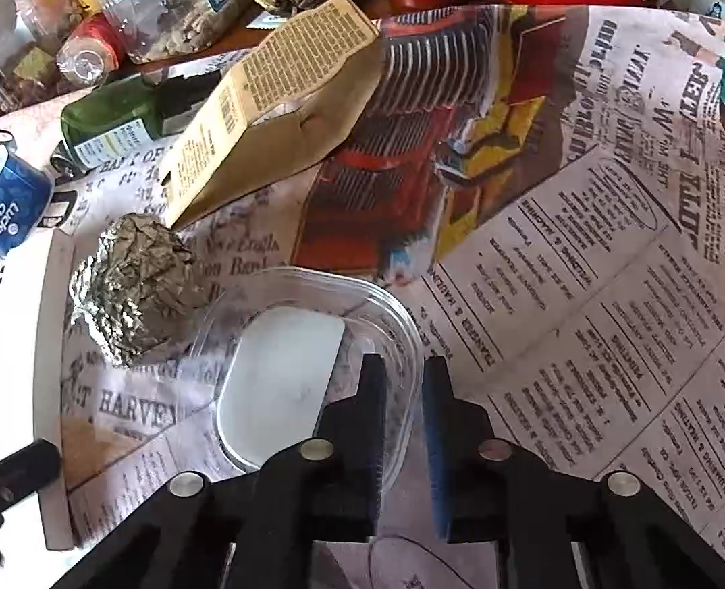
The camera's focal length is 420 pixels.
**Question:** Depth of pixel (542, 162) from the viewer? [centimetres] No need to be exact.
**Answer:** 15 centimetres

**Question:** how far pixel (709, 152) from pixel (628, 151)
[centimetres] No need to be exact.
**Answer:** 5 centimetres

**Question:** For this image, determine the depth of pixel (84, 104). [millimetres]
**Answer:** 174 millimetres

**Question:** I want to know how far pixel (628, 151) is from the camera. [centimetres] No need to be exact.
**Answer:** 14 centimetres

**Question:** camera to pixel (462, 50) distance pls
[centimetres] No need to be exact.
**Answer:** 18 centimetres

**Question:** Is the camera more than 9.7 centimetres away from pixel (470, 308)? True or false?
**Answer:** true

